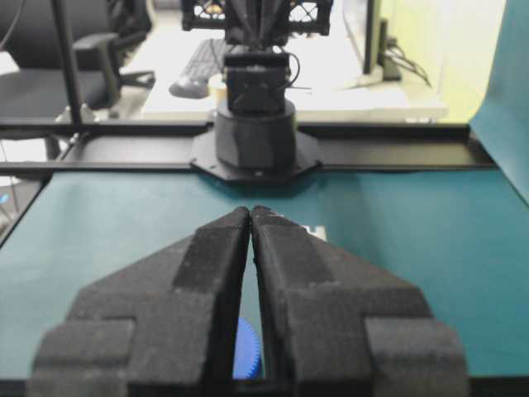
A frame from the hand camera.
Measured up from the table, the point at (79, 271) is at 0.0 centimetres.
